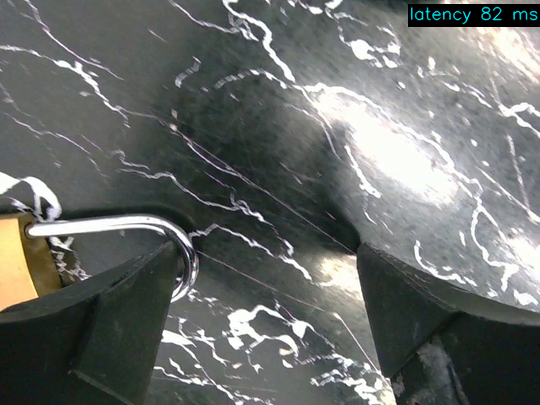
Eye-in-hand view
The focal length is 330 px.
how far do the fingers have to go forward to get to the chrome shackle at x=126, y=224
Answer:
about 0.005 m
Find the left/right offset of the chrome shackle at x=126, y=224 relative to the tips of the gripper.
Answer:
left 0.062 m
